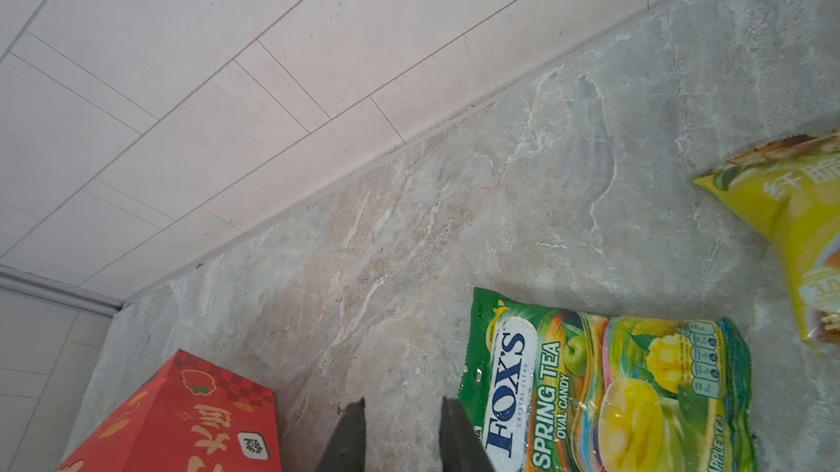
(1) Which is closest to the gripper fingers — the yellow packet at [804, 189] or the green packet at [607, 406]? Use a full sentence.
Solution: Of the yellow packet at [804, 189] and the green packet at [607, 406], the fingers are closer to the green packet.
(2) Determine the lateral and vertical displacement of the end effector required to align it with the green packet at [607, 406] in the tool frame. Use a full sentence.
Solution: The sideways and vertical offset from the gripper's axis to the green packet at [607, 406] is 122 mm to the right and 96 mm down.
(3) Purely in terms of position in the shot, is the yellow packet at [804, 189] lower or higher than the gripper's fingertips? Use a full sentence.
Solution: The yellow packet at [804, 189] is higher in the shot.
